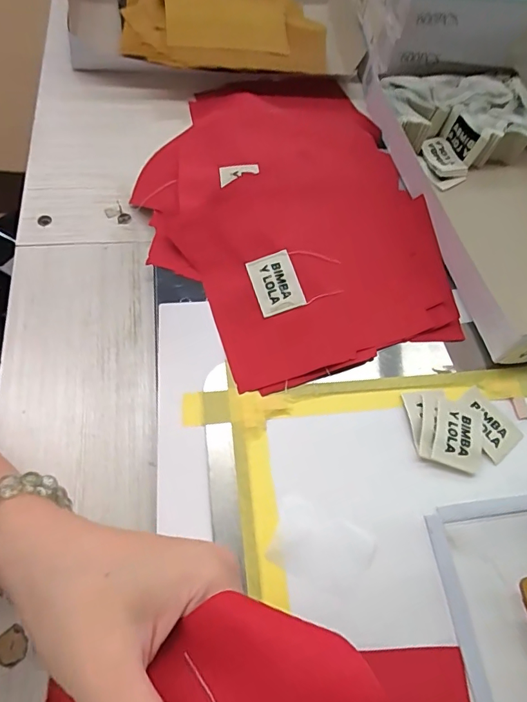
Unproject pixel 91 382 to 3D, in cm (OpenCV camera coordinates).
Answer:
(-12.7, 2.4, 34.0)

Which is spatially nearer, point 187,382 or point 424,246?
point 187,382

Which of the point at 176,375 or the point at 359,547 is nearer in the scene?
the point at 359,547

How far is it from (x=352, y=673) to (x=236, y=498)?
0.521 feet

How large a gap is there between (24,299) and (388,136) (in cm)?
37.8

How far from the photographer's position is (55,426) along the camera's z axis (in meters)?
0.324

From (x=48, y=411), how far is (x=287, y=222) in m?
0.235

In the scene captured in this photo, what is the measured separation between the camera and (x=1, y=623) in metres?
0.272

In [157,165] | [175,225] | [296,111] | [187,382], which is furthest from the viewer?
[296,111]

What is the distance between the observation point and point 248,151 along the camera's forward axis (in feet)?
1.357

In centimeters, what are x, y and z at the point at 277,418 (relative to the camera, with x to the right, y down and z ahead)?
(1.0, 4.8, 32.4)

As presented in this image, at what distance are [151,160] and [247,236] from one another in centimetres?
13.6

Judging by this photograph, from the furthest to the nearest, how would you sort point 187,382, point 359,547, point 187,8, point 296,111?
point 187,8
point 296,111
point 187,382
point 359,547

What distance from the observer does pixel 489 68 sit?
0.485m

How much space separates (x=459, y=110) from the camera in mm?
452

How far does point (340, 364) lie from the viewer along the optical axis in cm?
34.0

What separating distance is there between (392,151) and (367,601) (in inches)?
15.96

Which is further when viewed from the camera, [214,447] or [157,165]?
[157,165]

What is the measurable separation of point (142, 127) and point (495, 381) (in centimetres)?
40.6

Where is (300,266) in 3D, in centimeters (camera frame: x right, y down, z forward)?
(3.0, -6.8, 36.6)

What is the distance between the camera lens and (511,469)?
32.4 cm

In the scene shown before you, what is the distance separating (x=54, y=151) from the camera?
17.36 inches

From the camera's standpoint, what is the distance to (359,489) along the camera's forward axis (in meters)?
0.310
